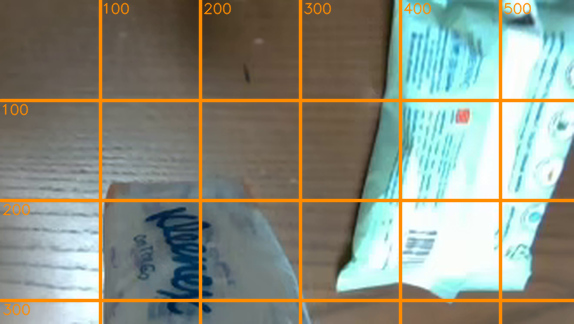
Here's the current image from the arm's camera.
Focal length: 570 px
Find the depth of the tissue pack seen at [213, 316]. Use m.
Somewhere near 0.068 m.

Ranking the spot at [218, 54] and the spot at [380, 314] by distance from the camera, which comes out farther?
I'd go with the spot at [380, 314].

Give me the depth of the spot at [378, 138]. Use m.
It's roughly 0.237 m from the lens.

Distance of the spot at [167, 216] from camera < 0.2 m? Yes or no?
Yes.

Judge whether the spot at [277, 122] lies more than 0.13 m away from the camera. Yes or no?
Yes.

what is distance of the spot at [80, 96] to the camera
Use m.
0.209 m, roughly.

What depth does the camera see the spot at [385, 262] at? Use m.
About 0.244 m.

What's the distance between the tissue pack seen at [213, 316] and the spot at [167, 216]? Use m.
approx 0.020 m

